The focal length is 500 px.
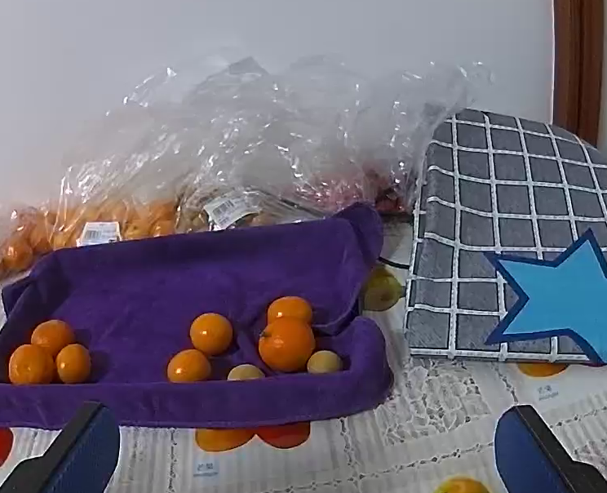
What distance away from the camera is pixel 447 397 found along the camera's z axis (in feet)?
1.106

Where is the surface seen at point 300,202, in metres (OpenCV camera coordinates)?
(-0.003, -0.047, 0.537)

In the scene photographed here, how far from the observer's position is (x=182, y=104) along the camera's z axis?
579 millimetres

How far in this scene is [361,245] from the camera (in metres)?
0.471

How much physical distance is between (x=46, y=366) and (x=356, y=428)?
0.251 meters

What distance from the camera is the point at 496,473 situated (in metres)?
0.278

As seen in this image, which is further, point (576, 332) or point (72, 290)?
point (72, 290)

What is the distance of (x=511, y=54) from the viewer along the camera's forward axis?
619 mm

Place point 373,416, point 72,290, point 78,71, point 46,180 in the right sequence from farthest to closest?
point 46,180 → point 78,71 → point 72,290 → point 373,416

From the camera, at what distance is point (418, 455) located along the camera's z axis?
0.984 feet

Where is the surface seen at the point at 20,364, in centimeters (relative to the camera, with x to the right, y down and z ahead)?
(-22.9, 9.3, 35.4)

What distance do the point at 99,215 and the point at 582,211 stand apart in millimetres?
538

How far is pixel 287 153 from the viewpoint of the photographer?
0.557m

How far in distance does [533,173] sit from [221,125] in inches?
13.86

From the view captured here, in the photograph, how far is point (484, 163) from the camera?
1.634ft

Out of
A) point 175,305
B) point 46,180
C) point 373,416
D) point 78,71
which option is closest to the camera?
point 373,416

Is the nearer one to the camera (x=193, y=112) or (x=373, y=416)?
(x=373, y=416)

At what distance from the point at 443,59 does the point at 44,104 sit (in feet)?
1.721

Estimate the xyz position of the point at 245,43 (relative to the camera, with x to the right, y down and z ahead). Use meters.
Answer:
(-0.071, -0.249, 0.579)

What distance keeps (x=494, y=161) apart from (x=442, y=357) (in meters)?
0.240

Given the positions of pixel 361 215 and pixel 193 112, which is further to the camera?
pixel 193 112

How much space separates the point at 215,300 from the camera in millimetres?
458

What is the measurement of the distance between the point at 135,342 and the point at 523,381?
323mm
